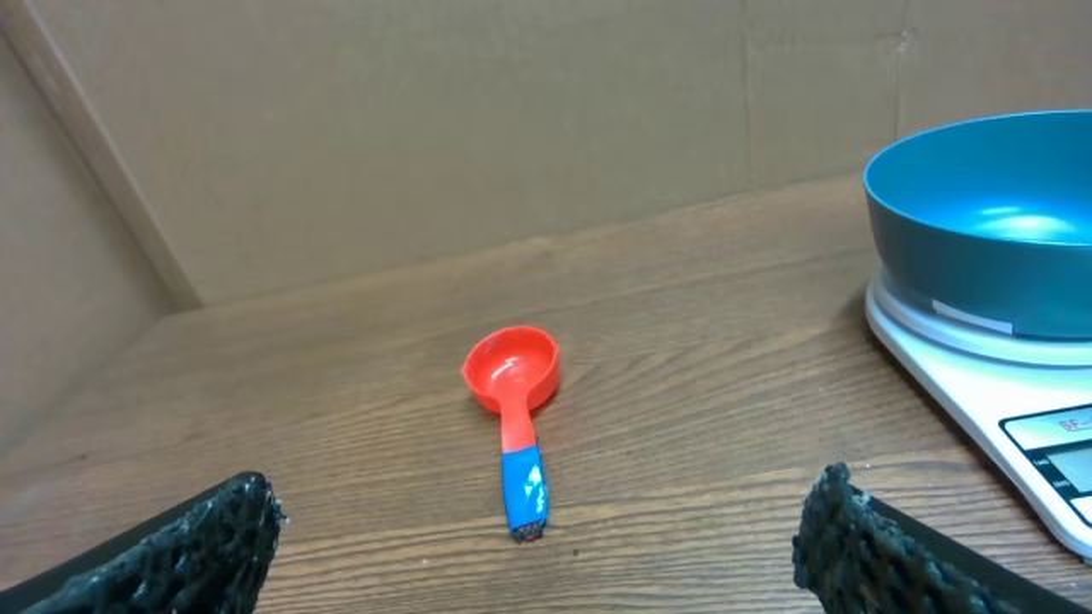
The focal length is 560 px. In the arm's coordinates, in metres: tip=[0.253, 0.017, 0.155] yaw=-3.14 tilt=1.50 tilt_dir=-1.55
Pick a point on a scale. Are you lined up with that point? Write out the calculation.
Scale: pixel (1010, 382)
Spot straight below the gripper: below the picture
Gap right in the picture ~ 0.201 m
Gap up in the picture ~ 0.151 m
Picture right, in the arm's axes = (cos(yaw), sin(yaw)) = (cos(-3.14), sin(-3.14)) = (-1.000, -0.002)
Picture up, in the arm's axes = (-sin(yaw), cos(yaw)) = (0.002, -1.000)
Move = gap right * picture right + gap up * picture up = 0.201 * (-1.000, -0.002) + 0.151 * (0.002, -1.000) = (-0.201, -0.151) m
Target = tip + move = (0.253, 0.017) + (-0.201, -0.151) = (0.052, -0.134) m
Length of the move = sqrt((-0.201)**2 + (-0.151)**2) = 0.251 m
Lined up (within 0.02 m)? 0.251 >= 0.02, so no
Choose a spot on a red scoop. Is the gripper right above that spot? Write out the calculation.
Red scoop: pixel (509, 367)
Spot straight below the gripper: below the picture
Gap right in the picture ~ -0.062 m
Gap up in the picture ~ 0.249 m
Picture right, in the arm's axes = (cos(yaw), sin(yaw)) = (cos(-3.14), sin(-3.14)) = (-1.000, -0.002)
Picture up, in the arm's axes = (-sin(yaw), cos(yaw)) = (0.002, -1.000)
Move = gap right * picture right + gap up * picture up = -0.062 * (-1.000, -0.002) + 0.249 * (0.002, -1.000) = (0.062, -0.249) m
Target = tip + move = (0.253, 0.017) + (0.062, -0.249) = (0.315, -0.232) m
Length of the move = sqrt(0.062**2 + (-0.249)**2) = 0.257 m
Lined up (within 0.02 m)? 0.257 >= 0.02, so no
